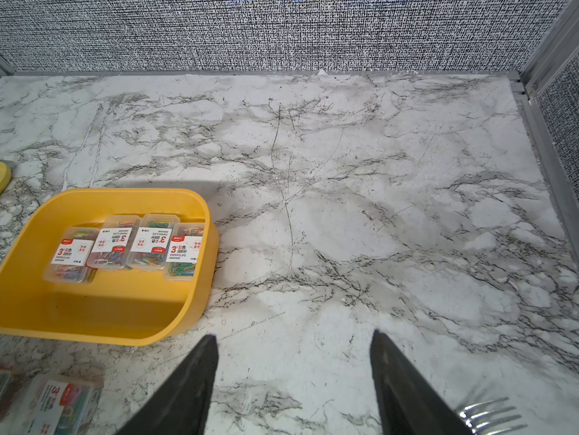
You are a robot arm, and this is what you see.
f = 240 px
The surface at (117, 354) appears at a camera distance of 0.299 m.
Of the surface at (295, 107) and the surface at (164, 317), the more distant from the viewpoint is the surface at (295, 107).
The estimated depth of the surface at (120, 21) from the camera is 0.470 m.
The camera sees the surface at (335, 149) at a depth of 0.393 m.
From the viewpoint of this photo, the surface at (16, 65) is 0.590 m away.
